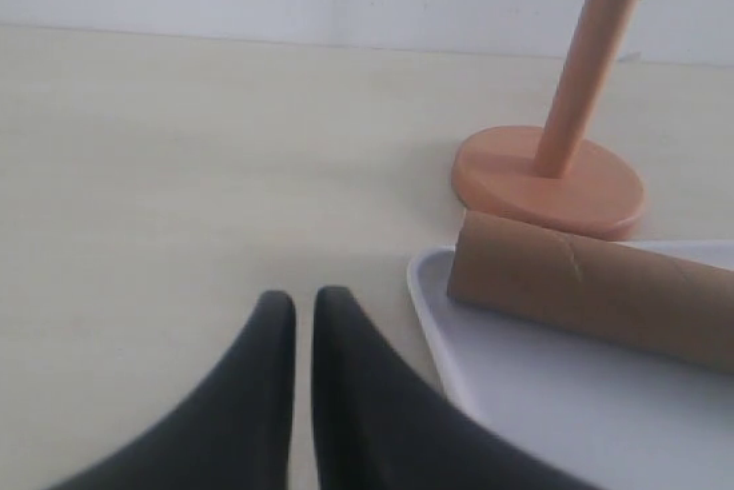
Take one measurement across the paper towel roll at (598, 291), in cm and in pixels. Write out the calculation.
Real size ≈ 4.9 cm
Edge pixels: (588, 334), (611, 243)
Size in the image = √((611 − 588)² + (334 − 243)²) = 94 px
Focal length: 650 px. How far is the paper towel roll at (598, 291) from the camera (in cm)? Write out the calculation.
Distance = focal length × real size / size in the image = 650 × 4.9 / 94 = 33.9 cm
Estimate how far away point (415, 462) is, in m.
0.063
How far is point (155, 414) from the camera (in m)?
0.306
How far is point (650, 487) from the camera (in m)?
0.289
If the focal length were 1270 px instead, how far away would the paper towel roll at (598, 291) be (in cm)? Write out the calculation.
Distance = focal length × real size / size in the image = 1270 × 4.9 / 94 = 66.2 cm
